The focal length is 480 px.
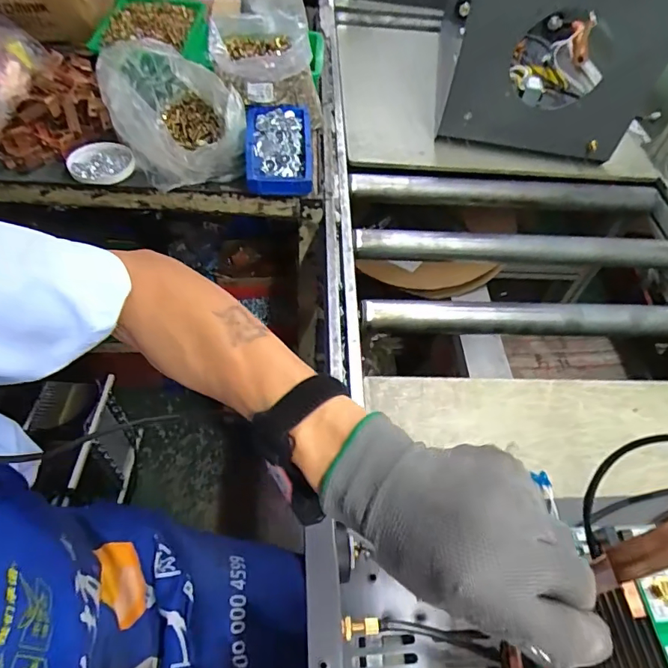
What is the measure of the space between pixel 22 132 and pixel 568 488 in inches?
36.12

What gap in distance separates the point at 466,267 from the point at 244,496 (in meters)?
0.78

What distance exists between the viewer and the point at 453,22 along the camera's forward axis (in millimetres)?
1172

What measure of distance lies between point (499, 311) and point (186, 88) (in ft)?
1.99

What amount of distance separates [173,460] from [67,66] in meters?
0.92

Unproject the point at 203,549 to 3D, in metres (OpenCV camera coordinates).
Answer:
(-0.145, 0.239, 0.529)

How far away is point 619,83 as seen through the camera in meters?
0.77

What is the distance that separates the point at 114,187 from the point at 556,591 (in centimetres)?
74.5

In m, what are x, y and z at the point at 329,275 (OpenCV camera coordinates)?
(-0.006, -0.087, 0.702)

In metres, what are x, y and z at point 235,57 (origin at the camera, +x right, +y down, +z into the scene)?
(-0.156, -0.437, 0.753)

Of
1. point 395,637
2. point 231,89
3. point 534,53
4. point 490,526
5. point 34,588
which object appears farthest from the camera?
point 534,53

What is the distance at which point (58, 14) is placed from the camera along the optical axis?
906 mm

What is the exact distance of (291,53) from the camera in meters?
0.72

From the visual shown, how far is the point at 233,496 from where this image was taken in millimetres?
1216

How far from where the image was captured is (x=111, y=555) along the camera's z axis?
1.565 feet

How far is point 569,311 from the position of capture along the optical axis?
0.71 m

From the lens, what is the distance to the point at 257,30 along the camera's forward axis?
748 mm

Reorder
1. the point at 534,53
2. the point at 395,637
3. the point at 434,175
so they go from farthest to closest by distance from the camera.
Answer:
the point at 534,53
the point at 434,175
the point at 395,637

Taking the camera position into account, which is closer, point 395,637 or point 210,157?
point 395,637

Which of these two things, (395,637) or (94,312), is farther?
(395,637)

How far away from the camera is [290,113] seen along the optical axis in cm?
76.7

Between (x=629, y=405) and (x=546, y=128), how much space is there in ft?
1.72

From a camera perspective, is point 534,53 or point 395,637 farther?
point 534,53
